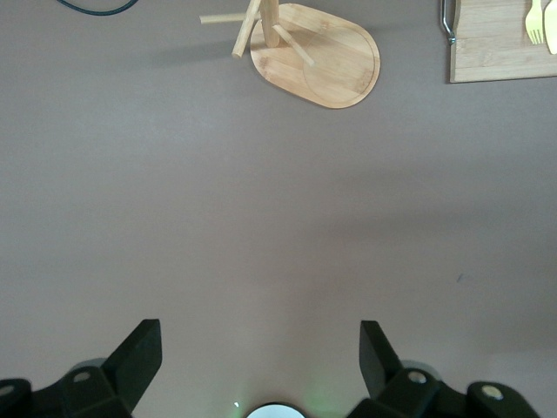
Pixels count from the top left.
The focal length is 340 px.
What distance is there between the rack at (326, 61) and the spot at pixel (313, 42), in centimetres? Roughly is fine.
4 cm

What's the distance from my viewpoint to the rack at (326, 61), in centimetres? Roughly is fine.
56 cm

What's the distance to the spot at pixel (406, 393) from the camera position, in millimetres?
98 mm

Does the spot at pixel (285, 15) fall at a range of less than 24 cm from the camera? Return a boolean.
False

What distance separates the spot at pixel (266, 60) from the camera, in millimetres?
556 mm

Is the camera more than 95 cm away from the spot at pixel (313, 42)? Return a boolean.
False

